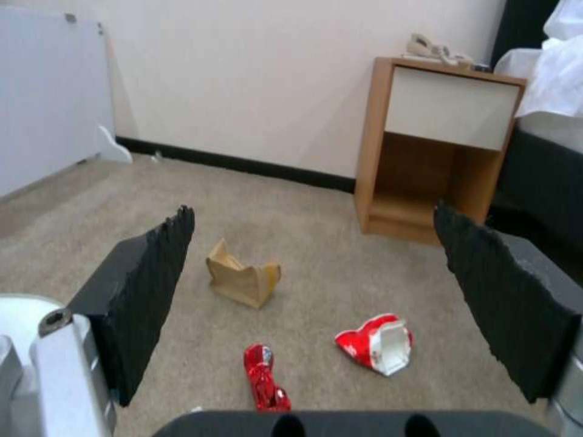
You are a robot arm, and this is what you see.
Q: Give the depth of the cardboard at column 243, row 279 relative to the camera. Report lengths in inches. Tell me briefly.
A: Estimated at 26.6 in.
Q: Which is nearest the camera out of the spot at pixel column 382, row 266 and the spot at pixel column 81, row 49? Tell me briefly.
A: The spot at pixel column 382, row 266, I think.
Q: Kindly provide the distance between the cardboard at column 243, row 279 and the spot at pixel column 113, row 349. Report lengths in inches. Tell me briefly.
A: Estimated: 24.2 in.
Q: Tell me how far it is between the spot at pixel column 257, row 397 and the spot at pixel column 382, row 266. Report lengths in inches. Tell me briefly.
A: Just about 21.8 in.
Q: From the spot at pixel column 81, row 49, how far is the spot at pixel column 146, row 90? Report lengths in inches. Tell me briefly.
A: Straight line: 9.9 in.
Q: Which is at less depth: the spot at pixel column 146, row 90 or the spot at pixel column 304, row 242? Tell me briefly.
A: The spot at pixel column 304, row 242, by the look of it.
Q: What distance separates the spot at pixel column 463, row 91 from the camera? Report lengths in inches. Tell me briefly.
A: Maybe 34.7 in.
